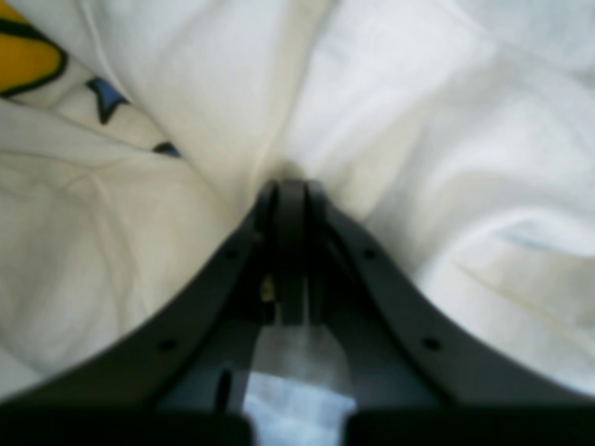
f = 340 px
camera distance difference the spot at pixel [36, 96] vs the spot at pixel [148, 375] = 112 millimetres.
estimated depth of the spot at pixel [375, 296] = 72 millimetres.
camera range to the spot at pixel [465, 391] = 51 millimetres.
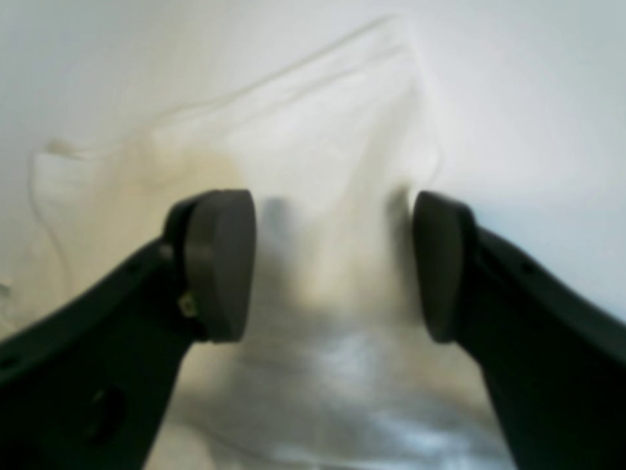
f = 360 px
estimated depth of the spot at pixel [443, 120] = 140 millimetres.
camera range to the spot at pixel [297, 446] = 135 millimetres.
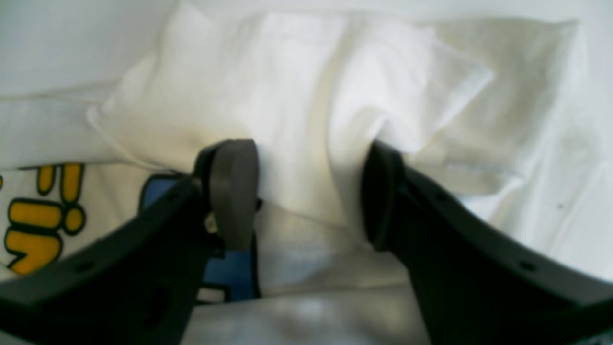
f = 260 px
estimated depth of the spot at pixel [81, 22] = 178 millimetres.
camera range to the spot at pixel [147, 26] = 170 millimetres.
